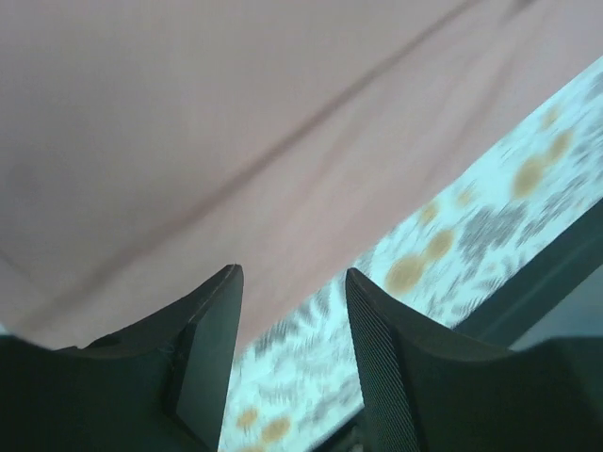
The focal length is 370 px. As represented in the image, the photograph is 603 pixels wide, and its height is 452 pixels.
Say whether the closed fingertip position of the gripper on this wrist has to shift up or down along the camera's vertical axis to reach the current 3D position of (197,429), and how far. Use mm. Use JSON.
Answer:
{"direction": "down", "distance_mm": 29}

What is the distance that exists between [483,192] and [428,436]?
0.958 feet

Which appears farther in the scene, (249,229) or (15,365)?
(249,229)

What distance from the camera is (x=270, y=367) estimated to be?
0.940 ft

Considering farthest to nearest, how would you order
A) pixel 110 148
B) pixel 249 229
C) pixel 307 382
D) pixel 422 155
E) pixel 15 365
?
1. pixel 307 382
2. pixel 422 155
3. pixel 249 229
4. pixel 110 148
5. pixel 15 365

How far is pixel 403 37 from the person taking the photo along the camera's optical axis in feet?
0.717

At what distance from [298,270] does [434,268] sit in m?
0.139

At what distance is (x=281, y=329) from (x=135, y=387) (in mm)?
227

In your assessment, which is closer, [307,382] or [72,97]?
[72,97]

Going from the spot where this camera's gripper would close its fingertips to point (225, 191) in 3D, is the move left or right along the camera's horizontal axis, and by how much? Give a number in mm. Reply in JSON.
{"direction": "left", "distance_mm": 37}

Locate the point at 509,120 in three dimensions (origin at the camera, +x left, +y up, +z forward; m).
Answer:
(-0.169, 0.086, 0.288)

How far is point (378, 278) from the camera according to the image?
11.70 inches

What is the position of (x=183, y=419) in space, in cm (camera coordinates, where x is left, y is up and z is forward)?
(2.3, -3.9, 7.5)

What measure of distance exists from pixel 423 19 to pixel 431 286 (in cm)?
21.7

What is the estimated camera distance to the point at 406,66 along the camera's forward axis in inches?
8.95

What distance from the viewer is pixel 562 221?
388mm

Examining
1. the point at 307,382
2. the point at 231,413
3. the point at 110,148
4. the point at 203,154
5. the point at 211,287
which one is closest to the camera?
the point at 211,287

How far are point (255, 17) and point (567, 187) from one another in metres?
0.354

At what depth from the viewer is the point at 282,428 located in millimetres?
325

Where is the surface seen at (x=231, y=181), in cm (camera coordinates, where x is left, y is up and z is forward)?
(3.5, 2.7, 20.9)

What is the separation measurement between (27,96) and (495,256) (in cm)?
38.0

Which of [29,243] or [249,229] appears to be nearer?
[29,243]

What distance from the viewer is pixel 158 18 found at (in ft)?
0.532

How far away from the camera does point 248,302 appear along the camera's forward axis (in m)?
0.250

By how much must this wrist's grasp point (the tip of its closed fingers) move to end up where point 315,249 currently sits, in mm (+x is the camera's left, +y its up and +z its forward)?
(-16, 4, 106)

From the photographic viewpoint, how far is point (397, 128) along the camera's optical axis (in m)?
0.244

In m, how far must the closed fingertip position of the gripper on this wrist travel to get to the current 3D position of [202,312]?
0.060
